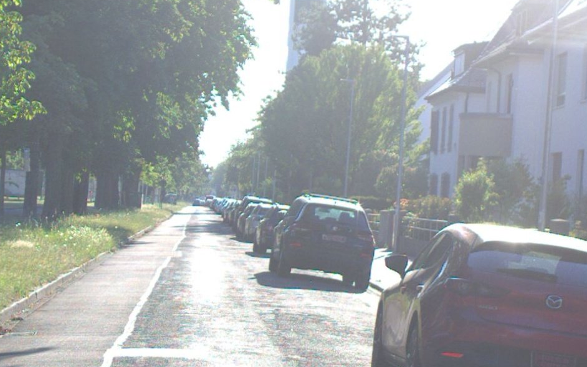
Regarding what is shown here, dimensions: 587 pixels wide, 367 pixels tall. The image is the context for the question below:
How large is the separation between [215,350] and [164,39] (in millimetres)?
48582

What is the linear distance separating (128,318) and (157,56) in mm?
51082

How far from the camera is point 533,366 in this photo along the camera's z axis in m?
15.5

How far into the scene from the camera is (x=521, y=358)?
50.7 feet

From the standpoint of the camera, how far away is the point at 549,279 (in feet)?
51.5

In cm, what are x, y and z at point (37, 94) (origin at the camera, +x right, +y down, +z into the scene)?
(-720, -250, 5977)

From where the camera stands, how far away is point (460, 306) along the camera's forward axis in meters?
15.7

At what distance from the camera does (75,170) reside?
79192 mm

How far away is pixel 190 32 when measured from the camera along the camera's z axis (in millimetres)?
72244

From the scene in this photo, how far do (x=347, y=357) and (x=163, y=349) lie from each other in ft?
5.97

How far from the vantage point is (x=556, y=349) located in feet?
50.8

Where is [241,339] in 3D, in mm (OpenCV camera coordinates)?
(-568, 1690, 23320)

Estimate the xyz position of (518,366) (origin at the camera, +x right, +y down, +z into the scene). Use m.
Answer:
(1.62, 1.30, 15.42)

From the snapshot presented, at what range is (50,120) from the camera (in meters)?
59.5

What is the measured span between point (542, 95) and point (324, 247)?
1538 inches

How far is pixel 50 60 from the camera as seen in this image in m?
58.0

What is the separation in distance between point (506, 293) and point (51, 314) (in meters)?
12.6
